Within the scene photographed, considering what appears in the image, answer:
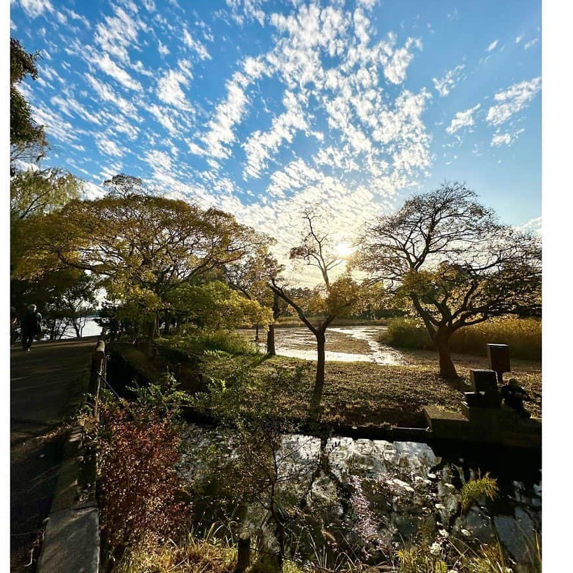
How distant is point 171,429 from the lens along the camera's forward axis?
235cm

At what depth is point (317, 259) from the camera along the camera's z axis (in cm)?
616

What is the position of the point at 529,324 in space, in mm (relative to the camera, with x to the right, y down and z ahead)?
(5319, 790, 6567)

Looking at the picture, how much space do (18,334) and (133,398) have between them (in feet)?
24.0

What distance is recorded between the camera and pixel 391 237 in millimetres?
6019

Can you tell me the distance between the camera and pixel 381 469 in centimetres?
310

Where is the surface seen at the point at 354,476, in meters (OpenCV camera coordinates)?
(0.64, 1.80, 2.95)

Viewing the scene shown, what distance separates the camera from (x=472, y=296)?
17.5 feet

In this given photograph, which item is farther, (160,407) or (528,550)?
(160,407)

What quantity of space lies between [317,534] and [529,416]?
293 centimetres

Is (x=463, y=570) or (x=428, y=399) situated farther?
(x=428, y=399)

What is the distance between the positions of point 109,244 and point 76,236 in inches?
20.0

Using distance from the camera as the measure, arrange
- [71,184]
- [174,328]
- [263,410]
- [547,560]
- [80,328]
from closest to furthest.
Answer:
[547,560] < [263,410] < [71,184] < [174,328] < [80,328]

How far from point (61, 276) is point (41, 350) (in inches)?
119

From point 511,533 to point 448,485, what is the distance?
0.51m

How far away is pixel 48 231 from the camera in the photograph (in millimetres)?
4290

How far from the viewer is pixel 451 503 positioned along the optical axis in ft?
8.55

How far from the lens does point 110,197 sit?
15.9 feet

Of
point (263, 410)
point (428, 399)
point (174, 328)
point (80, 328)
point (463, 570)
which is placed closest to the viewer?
point (463, 570)

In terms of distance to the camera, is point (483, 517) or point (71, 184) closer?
point (483, 517)

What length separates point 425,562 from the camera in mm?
1513

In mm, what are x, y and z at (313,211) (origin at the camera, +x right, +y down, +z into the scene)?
(567, -1642, 5988)

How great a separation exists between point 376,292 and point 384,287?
0.38 metres
